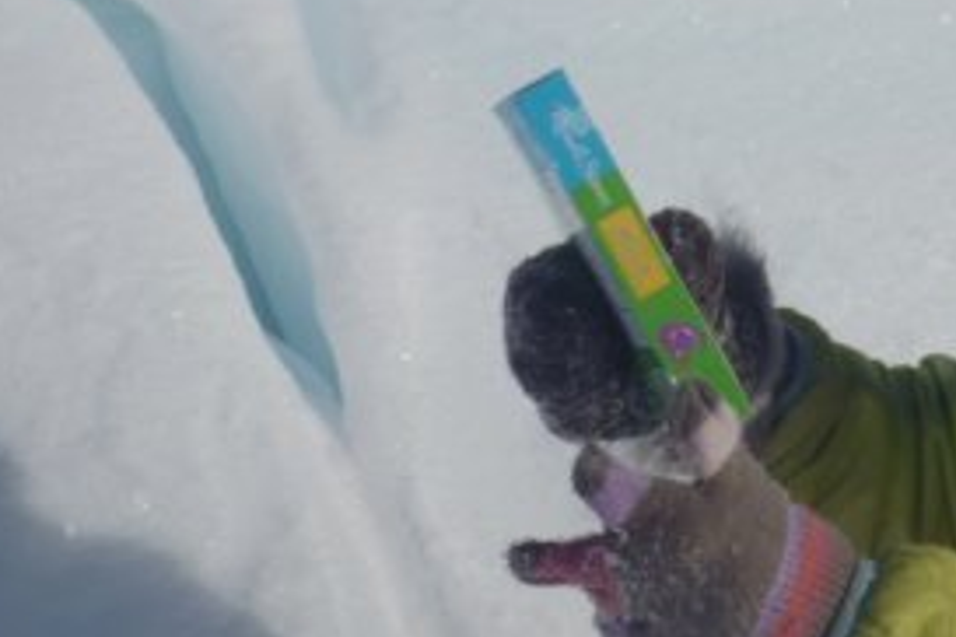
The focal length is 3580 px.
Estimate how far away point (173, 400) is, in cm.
193.0
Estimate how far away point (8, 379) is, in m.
1.92
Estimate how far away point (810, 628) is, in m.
1.36
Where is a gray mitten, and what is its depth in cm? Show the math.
Pixel: (705, 561)
Edge pixels: (576, 491), (849, 621)
Span in the image = √((849 − 576)² + (621 − 491)²) = 302 px
Real span ≈ 11.6 cm
Depth = focal length × real span / span in the image = 3580 × 11.6 / 302 = 137.5 cm
